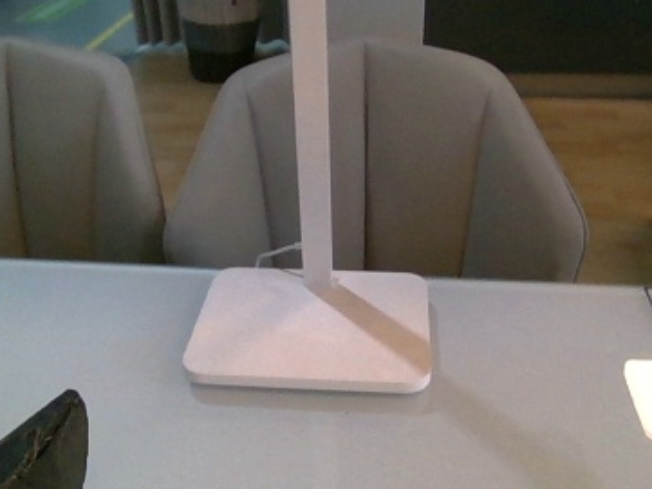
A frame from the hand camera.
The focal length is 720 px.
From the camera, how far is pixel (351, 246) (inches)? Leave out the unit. 39.2
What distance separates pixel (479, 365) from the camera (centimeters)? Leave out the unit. 66.7
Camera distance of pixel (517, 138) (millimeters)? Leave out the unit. 877
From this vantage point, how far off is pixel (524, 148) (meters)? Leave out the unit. 0.872
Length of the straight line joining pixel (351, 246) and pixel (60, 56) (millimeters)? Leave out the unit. 462
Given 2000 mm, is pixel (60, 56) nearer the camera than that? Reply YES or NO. YES
